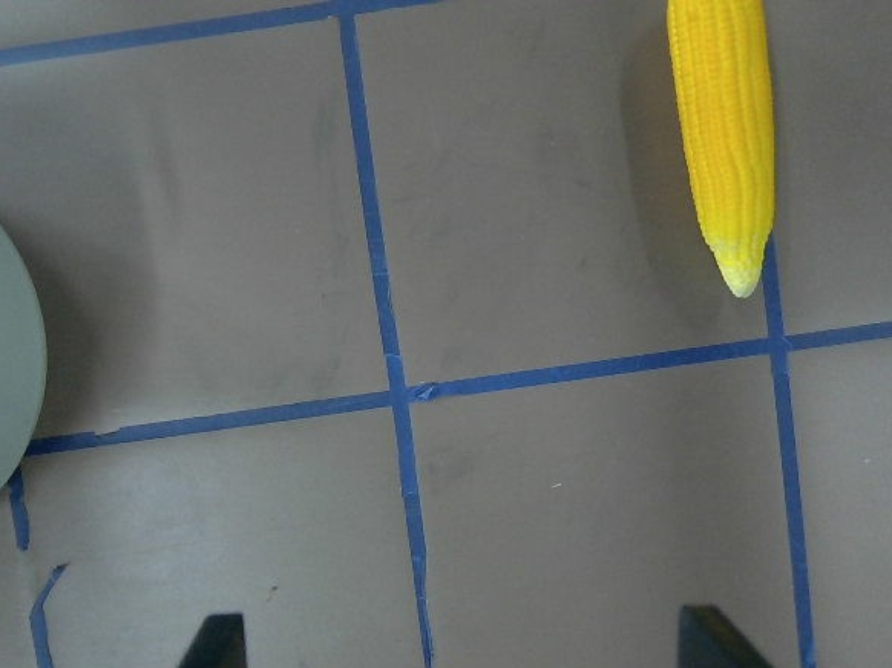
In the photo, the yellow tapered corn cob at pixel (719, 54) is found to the right of the gripper.
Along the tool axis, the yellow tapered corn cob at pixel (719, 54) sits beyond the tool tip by 25.3 cm.
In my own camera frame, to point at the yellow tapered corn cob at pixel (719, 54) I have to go up.
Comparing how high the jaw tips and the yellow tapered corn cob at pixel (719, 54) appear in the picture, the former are lower.
